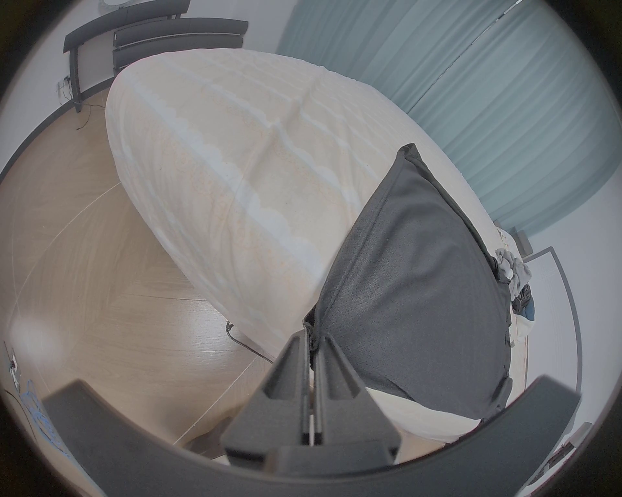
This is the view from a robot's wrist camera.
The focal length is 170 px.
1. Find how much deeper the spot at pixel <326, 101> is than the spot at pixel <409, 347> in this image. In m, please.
approx. 0.138 meters
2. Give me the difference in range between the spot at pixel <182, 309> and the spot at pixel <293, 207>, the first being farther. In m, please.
approx. 0.262 meters
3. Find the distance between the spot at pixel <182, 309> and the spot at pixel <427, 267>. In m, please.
approx. 0.542 meters
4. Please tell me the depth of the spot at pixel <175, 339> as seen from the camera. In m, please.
approx. 0.340 meters
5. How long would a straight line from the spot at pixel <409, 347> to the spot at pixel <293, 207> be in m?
approx. 0.142 meters
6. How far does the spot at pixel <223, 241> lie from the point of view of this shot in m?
approx. 0.109 meters
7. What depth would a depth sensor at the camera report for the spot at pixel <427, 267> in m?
approx. 0.141 meters
